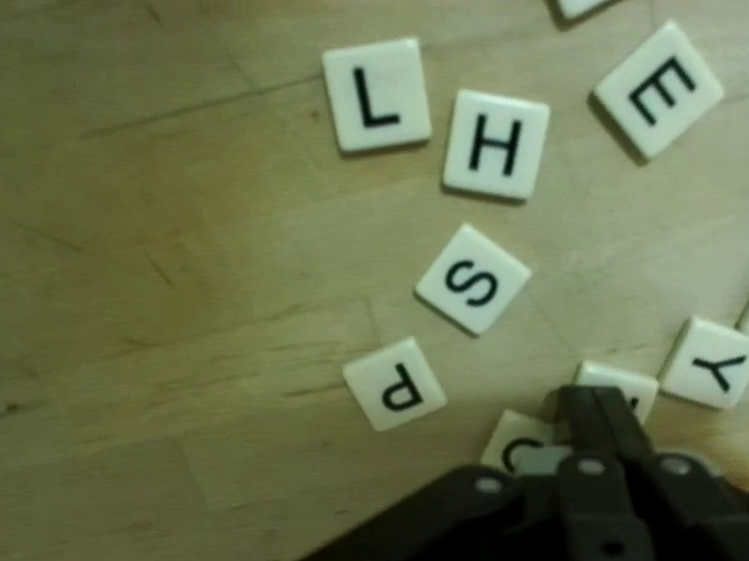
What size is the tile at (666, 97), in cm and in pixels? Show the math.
True size ~ 1.8 cm
Endpoints: (630, 54), (690, 126)
Apparent size = sqrt((690 - 630)**2 + (126 - 54)**2) = 94 px
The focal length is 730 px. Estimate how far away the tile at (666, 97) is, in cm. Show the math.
Depth = focal length * true size / apparent size = 730 * 1.8 / 94 = 14.0 cm
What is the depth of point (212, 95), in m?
0.15
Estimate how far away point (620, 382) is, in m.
0.17
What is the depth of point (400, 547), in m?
0.10
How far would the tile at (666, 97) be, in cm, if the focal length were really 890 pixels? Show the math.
Depth = focal length * true size / apparent size = 890 * 1.8 / 94 = 17.0 cm
